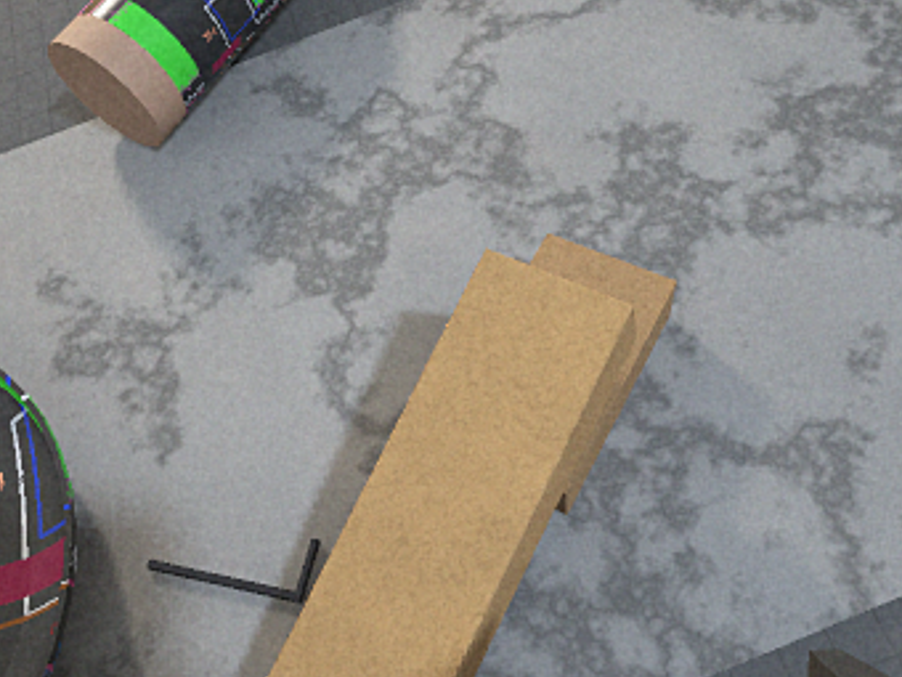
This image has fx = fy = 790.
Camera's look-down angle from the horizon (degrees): 60
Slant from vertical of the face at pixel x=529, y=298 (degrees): 77
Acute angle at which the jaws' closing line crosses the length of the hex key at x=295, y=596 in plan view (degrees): 15
